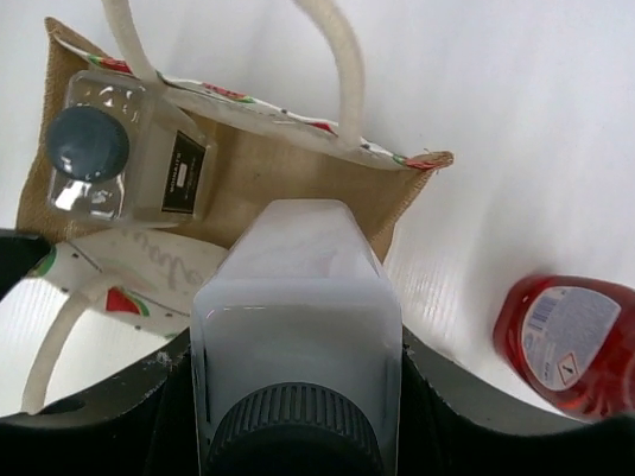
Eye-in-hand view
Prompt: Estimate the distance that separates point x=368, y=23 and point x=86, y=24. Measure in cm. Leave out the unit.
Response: 23.2

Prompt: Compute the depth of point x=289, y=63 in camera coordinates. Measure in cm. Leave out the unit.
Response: 38.5

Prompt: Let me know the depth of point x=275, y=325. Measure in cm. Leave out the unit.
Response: 9.6

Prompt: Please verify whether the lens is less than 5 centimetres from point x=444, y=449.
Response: No

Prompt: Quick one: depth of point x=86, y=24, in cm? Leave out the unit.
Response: 38.0

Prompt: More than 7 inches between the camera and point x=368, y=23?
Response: Yes

